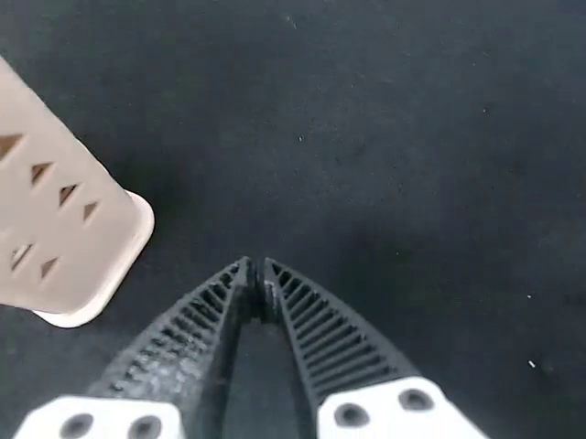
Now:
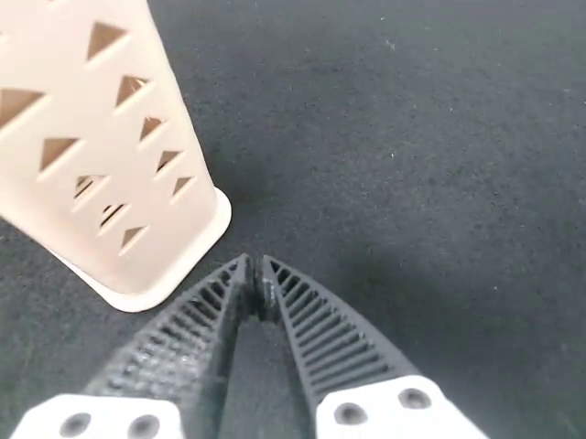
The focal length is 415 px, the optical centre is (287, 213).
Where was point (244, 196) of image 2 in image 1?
[163, 197]
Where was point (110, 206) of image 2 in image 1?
[17, 249]
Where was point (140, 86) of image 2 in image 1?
[15, 141]
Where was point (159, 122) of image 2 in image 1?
[48, 164]
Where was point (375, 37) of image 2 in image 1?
[273, 12]
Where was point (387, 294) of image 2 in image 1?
[305, 272]
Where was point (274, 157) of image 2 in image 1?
[187, 154]
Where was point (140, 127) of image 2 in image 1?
[29, 174]
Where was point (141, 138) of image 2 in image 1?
[33, 182]
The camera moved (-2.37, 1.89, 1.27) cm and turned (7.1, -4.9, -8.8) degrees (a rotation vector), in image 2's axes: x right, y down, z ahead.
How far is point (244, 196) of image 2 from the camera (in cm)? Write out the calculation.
Same point in image 1: (163, 197)
Lens distortion: small
With the camera's turn undone = (163, 197) rotated by (-7.1, 4.9, 8.8) degrees = (201, 232)
Disparity in x = 201 - 244 = -43 px
Pixels from centre = 201 - 287 = -86 px
Depth = (focal length * move right - pixels from centre * move ahead) / disparity = (415 * (-2.37) - (-86) * 1.27) / (-43) = (-983.55 - (-109.22)) / (-43) = -874.33 / (-43) = 20.3 cm
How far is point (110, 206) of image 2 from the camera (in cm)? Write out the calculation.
Same point in image 1: (17, 249)
Lens distortion: small
With the camera's turn undone = (17, 249) rotated by (-7.1, 4.9, 8.8) degrees = (56, 260)
Disparity in x = 56 - 110 = -54 px
Pixels from centre = 56 - 287 = -231 px
Depth = (focal length * move right - pixels from centre * move ahead) / disparity = (415 * (-2.37) - (-231) * 1.27) / (-54) = (-983.55 - (-293.37)) / (-54) = -690.18 / (-54) = 12.8 cm
